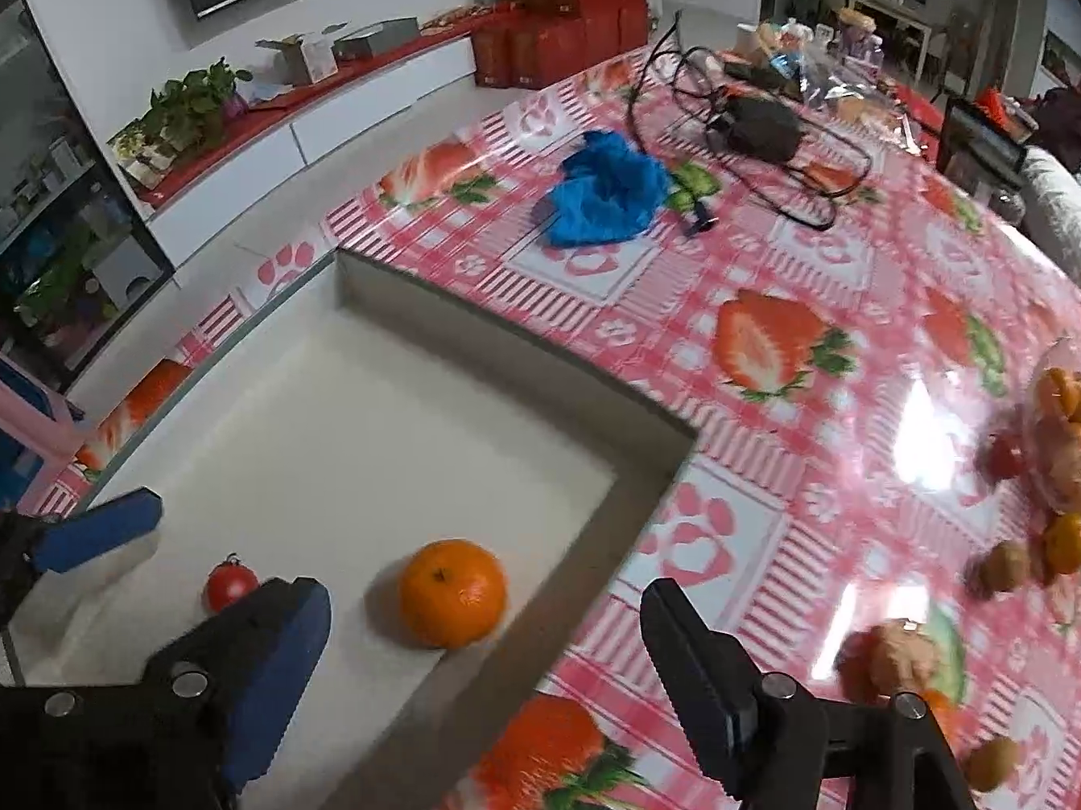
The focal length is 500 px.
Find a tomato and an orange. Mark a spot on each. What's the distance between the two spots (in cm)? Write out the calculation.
Tomato: pixel (230, 579), depth ~ 17.0 cm
Orange: pixel (454, 583), depth ~ 15.0 cm
Offset in the image plane ~ 8.9 cm
Depth offset = 17.0 - 15.0 = 2.0 cm
Distance = sqrt(offset in the image plane**2 + depth offset**2) = sqrt(8.9**2 + 2.0**2) = 9.1 cm
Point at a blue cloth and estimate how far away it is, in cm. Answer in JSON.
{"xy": [610, 191], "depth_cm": 27.9}
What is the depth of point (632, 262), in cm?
26.0
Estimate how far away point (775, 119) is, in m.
0.286
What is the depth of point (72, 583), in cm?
19.0
